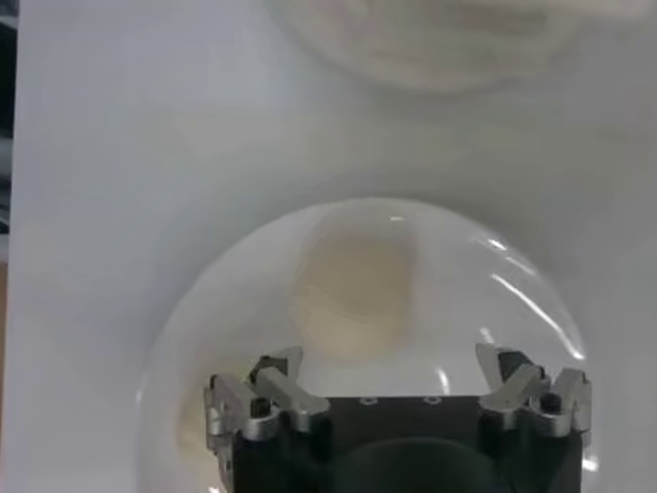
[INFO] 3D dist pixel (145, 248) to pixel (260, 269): 8.5cm
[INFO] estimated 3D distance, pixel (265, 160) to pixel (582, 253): 24.9cm
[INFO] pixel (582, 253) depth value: 32.2cm
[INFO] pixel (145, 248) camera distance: 32.1cm
